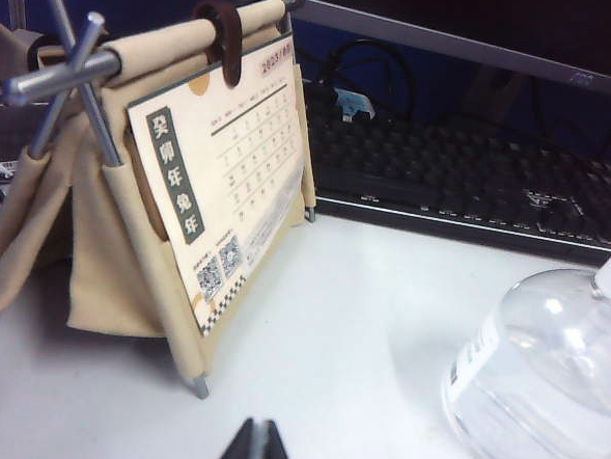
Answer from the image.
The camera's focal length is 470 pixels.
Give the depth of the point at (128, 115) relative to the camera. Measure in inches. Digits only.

6.9

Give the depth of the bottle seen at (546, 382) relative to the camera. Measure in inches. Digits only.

8.5

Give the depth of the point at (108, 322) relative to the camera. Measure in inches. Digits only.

8.0

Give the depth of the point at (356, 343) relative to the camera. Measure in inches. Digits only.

11.5

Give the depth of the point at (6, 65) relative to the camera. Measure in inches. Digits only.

15.9

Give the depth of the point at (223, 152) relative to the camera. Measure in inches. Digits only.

9.4

